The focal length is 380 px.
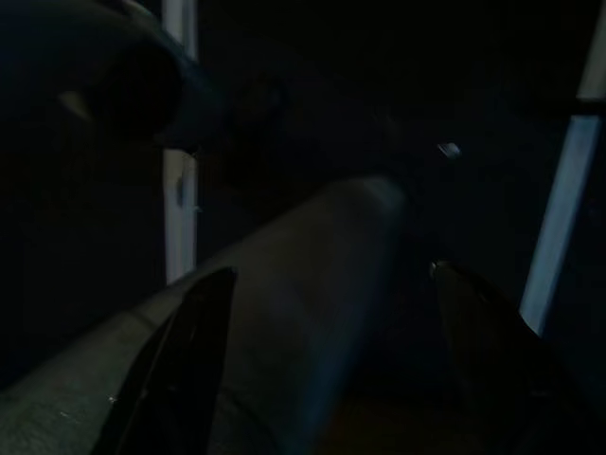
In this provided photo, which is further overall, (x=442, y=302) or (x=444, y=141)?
(x=444, y=141)

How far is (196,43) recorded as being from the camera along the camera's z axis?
60.1 cm

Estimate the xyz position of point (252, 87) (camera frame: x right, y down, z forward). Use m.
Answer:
(-0.079, -0.209, 0.594)

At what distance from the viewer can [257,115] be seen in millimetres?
600

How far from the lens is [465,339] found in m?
0.090

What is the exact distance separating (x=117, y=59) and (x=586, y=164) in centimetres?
61.4

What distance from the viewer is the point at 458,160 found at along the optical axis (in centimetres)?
57.7

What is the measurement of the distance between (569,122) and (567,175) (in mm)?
76

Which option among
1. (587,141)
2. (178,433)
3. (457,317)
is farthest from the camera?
(587,141)

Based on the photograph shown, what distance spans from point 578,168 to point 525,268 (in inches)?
6.48

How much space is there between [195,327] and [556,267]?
66.2 centimetres

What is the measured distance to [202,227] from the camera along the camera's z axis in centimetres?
65.5

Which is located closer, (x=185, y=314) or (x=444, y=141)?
(x=185, y=314)

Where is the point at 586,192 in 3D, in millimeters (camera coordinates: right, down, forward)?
(417, -44, 562)

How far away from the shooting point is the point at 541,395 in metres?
0.065

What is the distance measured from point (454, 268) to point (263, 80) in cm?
55.2

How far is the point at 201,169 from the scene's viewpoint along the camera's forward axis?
636 millimetres

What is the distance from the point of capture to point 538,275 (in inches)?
23.56

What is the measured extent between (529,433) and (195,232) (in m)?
0.635

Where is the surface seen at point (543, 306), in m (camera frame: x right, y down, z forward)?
(0.382, 0.133, 0.606)

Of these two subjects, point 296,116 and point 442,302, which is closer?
point 442,302

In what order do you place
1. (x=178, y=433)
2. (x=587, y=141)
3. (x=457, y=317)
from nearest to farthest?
(x=178, y=433)
(x=457, y=317)
(x=587, y=141)

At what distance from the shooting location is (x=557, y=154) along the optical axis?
55.8 cm
